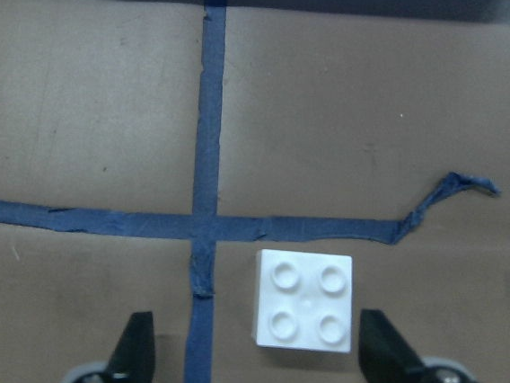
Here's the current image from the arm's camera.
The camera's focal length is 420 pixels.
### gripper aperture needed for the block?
about 0.033 metres

